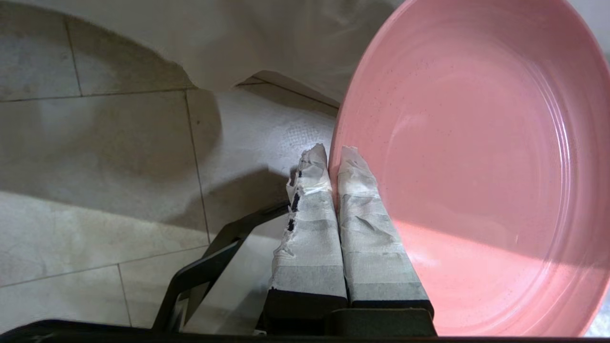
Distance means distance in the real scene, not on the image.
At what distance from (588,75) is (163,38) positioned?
0.31m

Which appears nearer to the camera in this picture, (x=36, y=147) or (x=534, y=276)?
(x=534, y=276)

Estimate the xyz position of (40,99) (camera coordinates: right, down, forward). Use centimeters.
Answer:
(-47.0, -13.5, 54.3)

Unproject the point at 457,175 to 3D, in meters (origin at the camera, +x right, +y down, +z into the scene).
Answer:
(0.083, 0.000, 0.168)

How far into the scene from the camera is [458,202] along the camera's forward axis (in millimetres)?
169

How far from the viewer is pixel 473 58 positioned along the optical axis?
0.16 m

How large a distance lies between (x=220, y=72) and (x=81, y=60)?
1.356 ft

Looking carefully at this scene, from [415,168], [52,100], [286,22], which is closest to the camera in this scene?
[415,168]

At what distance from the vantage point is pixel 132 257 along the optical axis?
2.055 feet

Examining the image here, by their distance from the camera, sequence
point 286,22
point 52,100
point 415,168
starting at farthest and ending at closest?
point 52,100 → point 286,22 → point 415,168

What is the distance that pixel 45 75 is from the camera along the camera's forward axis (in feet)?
1.77

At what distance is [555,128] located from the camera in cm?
18.0

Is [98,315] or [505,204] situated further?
[98,315]

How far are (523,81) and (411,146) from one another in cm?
7.8

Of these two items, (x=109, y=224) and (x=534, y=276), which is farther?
(x=109, y=224)

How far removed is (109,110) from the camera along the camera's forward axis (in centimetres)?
57.9

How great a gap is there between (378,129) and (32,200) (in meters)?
0.68

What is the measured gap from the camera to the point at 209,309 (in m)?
0.45

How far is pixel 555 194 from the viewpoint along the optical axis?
18.2 cm

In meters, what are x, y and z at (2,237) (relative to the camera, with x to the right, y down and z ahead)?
(-0.548, 0.113, 0.553)

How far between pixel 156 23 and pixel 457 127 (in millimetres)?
249

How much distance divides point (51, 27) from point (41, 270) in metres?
0.44

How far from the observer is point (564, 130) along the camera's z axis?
179mm
